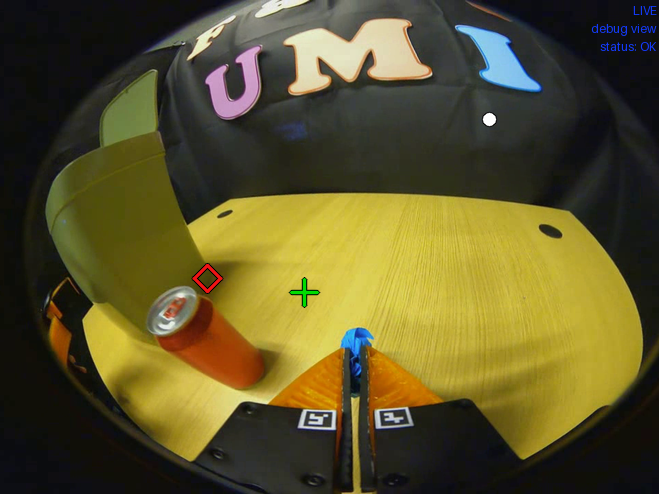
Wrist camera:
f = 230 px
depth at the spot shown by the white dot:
31.9 centimetres
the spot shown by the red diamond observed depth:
33.0 centimetres
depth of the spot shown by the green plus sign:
28.2 centimetres
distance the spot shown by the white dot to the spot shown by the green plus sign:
57.7 centimetres
